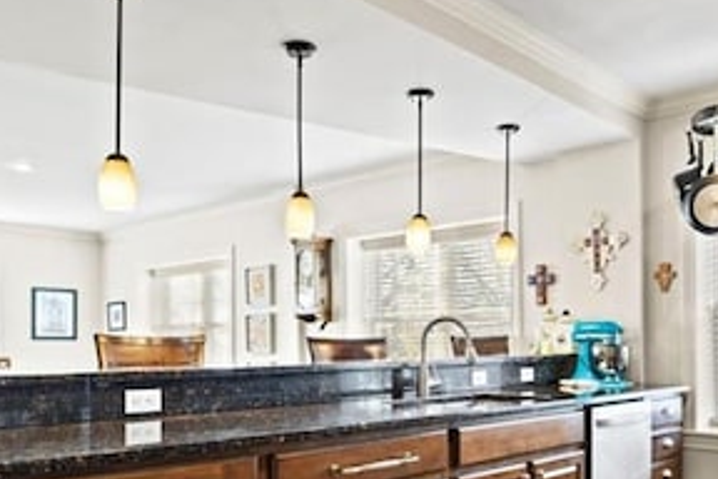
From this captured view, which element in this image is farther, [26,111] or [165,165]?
[165,165]

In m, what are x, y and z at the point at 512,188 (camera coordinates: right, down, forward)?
(1.04, -0.32, 4.96)

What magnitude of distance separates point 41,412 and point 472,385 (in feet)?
6.91

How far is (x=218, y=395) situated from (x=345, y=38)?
1.44m

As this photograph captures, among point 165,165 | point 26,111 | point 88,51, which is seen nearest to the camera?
point 88,51

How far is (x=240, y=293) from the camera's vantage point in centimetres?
714

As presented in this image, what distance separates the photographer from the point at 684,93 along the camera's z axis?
13.6 ft

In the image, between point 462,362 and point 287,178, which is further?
point 287,178

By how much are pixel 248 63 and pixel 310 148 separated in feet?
7.03

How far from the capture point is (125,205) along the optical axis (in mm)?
2631

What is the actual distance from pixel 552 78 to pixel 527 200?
138 cm

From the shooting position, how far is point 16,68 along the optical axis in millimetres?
4132

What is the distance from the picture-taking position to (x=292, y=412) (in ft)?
8.25

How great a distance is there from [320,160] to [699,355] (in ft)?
10.2

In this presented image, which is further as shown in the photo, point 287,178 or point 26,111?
point 287,178

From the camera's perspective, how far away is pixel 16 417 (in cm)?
212

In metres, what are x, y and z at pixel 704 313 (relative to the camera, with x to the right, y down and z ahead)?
(1.94, 0.41, 3.95)

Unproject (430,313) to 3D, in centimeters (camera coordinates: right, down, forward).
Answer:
(56, 58, 560)

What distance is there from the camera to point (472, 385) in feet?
11.9

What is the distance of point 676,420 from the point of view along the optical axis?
12.5 ft

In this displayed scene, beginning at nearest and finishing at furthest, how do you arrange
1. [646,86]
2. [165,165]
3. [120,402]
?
[120,402] → [646,86] → [165,165]

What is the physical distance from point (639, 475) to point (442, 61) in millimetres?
2161

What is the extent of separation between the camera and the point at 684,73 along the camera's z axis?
3871 mm
